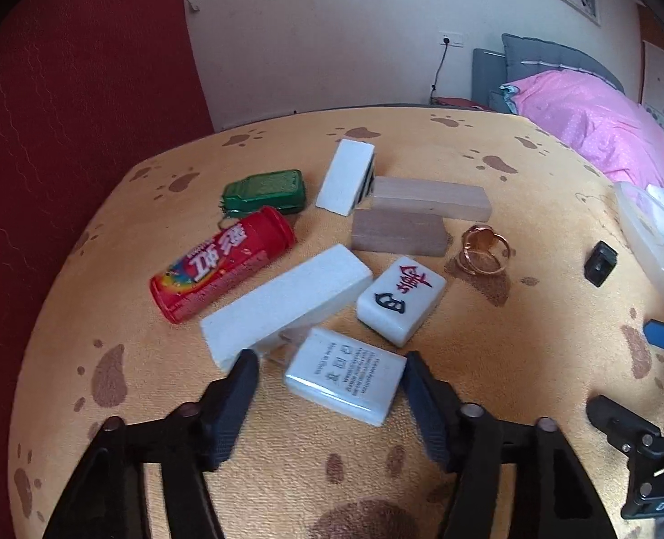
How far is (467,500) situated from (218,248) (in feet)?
0.510

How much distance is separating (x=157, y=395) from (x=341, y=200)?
17.5 cm

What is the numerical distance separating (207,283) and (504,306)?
16.7 cm

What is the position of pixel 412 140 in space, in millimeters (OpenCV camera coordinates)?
(93, -150, 291)

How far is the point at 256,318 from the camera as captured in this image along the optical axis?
130 mm

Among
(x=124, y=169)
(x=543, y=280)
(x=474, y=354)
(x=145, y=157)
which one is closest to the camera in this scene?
(x=474, y=354)

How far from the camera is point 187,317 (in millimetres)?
142

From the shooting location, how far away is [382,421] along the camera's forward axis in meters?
0.097

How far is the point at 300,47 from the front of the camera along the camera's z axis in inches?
41.88

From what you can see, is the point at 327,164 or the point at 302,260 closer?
the point at 302,260

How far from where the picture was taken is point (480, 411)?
6.9 centimetres

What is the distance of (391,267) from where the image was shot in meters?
0.139

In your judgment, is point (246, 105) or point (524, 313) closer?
point (524, 313)

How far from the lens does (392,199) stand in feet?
0.626

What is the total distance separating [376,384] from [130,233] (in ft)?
0.868

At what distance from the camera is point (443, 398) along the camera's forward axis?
0.079 metres

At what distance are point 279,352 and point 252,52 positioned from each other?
1486 mm

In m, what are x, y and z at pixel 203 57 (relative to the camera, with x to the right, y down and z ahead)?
(-0.625, -1.063, 0.977)

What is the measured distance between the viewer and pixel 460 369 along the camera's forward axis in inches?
4.62

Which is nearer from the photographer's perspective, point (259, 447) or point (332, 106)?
point (259, 447)

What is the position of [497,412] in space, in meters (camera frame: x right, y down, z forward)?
(0.077, 0.064, 0.099)

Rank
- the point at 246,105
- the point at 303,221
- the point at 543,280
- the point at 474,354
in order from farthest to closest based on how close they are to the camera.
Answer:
the point at 246,105
the point at 303,221
the point at 543,280
the point at 474,354

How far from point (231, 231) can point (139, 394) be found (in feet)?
0.359
